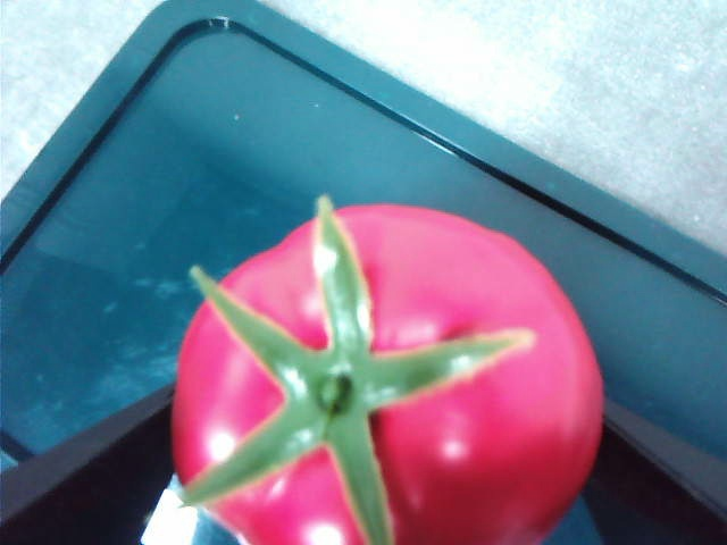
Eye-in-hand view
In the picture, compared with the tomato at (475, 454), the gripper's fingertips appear higher.
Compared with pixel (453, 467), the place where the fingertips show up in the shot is higher.
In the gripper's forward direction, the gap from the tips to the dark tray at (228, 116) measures 6.3 cm.
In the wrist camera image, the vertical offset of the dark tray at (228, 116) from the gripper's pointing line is 5.9 cm up.
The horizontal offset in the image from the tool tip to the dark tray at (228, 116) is 4.6 cm left.
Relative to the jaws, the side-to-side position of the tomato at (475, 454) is 1.3 cm right.
